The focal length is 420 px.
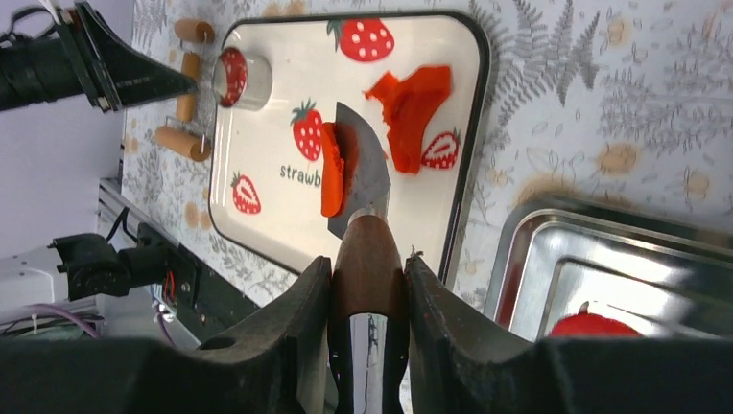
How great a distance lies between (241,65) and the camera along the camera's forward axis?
1.487ft

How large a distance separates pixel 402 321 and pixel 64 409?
0.300ft

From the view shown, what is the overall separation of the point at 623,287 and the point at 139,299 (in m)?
0.77

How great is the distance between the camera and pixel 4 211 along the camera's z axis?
746 millimetres

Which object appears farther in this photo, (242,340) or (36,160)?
(36,160)

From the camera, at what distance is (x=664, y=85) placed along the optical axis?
0.814ft

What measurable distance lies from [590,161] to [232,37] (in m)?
0.42

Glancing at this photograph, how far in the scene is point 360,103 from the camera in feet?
1.30

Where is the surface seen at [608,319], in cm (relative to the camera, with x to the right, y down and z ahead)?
(16.2, 7.5, 27.2)

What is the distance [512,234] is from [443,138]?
9.6 centimetres

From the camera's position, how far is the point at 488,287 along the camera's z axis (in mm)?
323

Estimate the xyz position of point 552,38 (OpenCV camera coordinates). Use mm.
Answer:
(130, -118, 288)

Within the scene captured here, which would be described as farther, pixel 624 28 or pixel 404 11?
pixel 404 11

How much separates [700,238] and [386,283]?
0.735 feet

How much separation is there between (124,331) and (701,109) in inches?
37.07

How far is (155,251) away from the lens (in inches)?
25.47

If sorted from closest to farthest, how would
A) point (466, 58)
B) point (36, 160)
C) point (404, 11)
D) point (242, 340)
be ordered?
point (242, 340)
point (466, 58)
point (404, 11)
point (36, 160)

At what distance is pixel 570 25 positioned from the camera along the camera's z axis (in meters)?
0.28

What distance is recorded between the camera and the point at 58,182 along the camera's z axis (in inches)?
31.23

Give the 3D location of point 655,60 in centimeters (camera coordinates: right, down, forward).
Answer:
(17.7, -9.0, 25.0)

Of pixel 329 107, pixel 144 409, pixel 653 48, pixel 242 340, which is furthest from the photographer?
pixel 329 107

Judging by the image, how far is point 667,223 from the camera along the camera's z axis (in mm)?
248

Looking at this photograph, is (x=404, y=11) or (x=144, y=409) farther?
(x=404, y=11)
